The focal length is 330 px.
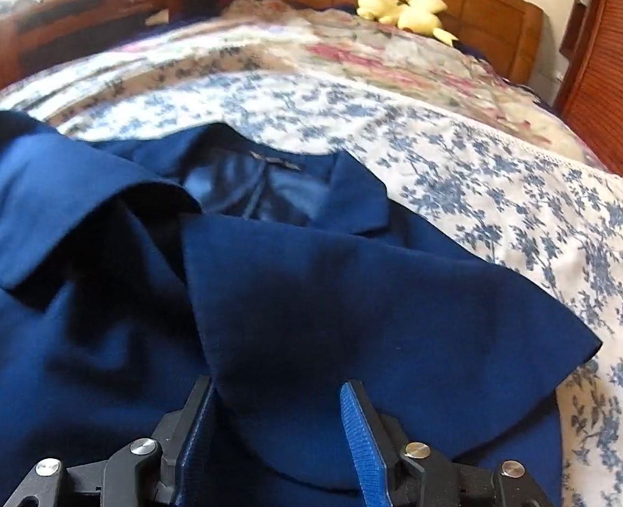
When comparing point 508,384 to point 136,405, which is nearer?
point 136,405

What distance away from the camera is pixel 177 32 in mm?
843

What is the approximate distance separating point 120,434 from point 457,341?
0.468ft

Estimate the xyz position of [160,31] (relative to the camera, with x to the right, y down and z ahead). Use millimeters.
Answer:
(-477, -781, 862)

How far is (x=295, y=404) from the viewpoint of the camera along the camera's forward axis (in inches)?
4.56

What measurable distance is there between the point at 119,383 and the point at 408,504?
0.106 meters

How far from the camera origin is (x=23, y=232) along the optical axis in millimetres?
129

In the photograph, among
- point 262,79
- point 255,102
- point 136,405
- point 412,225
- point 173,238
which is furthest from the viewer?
point 262,79

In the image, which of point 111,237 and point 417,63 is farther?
point 417,63

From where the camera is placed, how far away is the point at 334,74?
0.582 m

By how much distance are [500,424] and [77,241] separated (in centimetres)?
21.2

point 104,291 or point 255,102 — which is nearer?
point 104,291

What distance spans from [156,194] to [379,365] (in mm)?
127

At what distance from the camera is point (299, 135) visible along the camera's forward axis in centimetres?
35.9

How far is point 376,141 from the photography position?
0.379 metres

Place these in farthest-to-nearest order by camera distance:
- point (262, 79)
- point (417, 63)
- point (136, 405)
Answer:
point (417, 63) > point (262, 79) > point (136, 405)

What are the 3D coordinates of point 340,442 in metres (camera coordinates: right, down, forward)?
(0.012, 0.070, 0.111)

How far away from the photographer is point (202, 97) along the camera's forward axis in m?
0.419

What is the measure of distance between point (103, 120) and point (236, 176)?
0.245 metres

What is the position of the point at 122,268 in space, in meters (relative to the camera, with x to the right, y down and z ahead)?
(-0.083, 0.005, 0.131)

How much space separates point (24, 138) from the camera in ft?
0.620

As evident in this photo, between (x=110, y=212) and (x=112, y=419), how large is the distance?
91mm

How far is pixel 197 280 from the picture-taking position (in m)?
0.124
